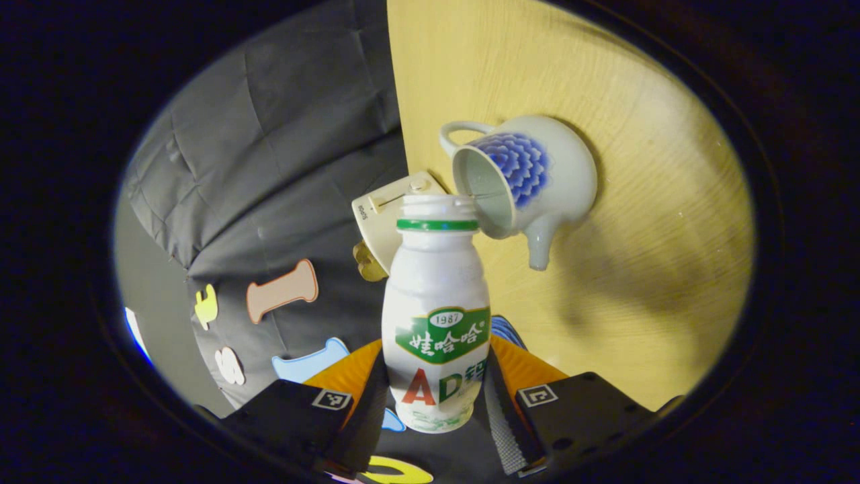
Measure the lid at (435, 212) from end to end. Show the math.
True size: about 3.1 cm
Edges: (400, 212), (475, 212)
Apparent size = 475 - 400 = 75 px
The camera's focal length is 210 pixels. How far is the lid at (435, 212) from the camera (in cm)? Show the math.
Distance = focal length * true size / apparent size = 210 * 3.1 / 75 = 8.7 cm
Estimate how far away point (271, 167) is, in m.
0.335
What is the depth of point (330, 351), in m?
0.346
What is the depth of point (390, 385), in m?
0.098
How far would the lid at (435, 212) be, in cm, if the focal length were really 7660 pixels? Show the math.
Distance = focal length * true size / apparent size = 7660 * 3.1 / 75 = 316.6 cm
